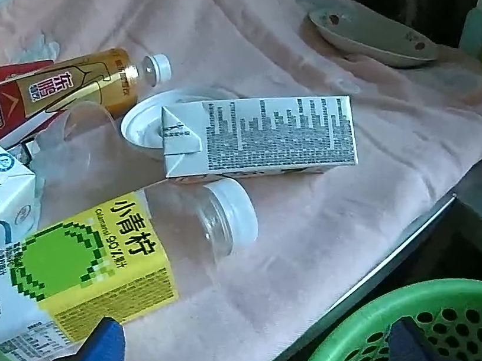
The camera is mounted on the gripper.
Question: How wide does the flat printed carton measure?
Answer: Edge to edge, the flat printed carton spans 0.042 m.

Question: Which one is closer to the lens, the plate or the green basket, in this image?
Answer: From the camera's viewpoint, the closer of the plate and the green basket is the green basket.

Question: Along whichever side is longest, how long is the flat printed carton?
Answer: A ruler laid along the flat printed carton would read about 0.105 m.

Question: nearer the camera? the white lid or the lime-label bottle
Answer: The nearer to the camera, of the white lid and the lime-label bottle, is the lime-label bottle.

